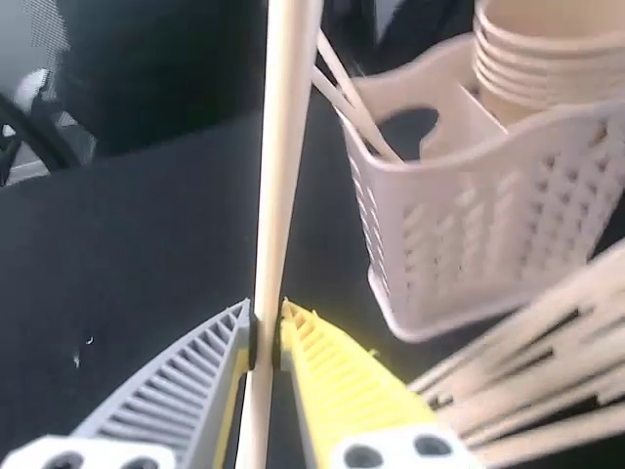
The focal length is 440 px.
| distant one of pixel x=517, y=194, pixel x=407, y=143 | Pixel x=407, y=143. |
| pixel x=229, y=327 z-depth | 5 inches. |
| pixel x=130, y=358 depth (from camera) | 14 inches. |
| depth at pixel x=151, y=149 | 22 inches. |
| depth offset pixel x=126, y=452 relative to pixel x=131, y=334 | -12 inches. |
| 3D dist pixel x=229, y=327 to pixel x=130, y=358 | 11 inches. |
